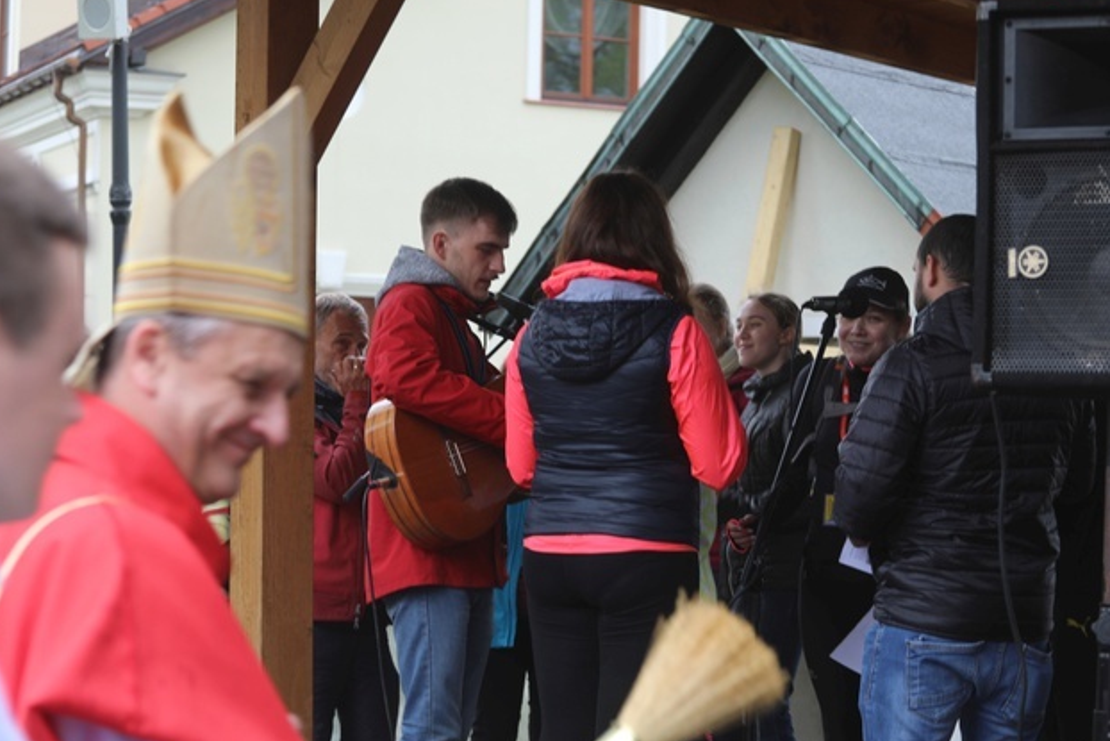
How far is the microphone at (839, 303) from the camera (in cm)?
547.7
